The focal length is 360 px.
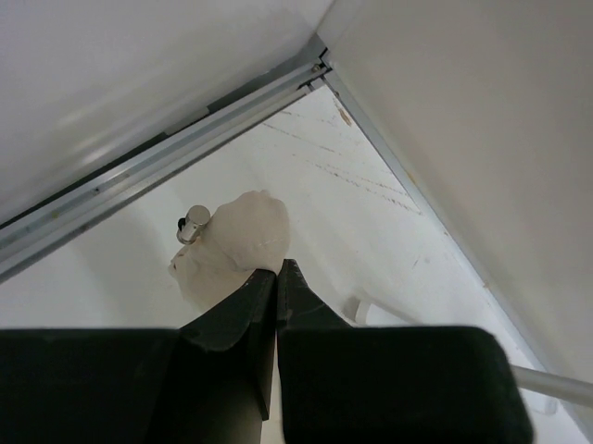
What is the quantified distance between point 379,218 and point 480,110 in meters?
0.19

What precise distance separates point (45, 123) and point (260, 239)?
0.942 feet

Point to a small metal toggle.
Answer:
[193,223]

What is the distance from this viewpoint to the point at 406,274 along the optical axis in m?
0.52

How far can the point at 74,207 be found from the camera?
0.41m

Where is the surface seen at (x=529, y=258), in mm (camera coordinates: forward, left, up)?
(505, -324, -44)

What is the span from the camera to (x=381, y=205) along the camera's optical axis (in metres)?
0.53

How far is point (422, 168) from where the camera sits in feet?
1.81

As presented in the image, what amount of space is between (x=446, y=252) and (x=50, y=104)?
0.52 metres

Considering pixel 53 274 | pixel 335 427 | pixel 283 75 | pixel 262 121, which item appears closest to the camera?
pixel 335 427

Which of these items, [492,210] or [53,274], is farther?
[492,210]

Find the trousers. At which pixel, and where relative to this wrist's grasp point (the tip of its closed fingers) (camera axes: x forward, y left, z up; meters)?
[236, 242], offset (-0.008, 0.018, 0.010)

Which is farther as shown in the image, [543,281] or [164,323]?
[543,281]

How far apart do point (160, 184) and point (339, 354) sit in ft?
1.41

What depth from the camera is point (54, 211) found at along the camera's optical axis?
1.332 ft

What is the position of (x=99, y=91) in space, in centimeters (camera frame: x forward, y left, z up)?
(32.7, 18.2, 12.4)

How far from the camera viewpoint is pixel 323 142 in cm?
51.6

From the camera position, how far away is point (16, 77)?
249 mm

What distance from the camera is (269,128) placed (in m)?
0.49
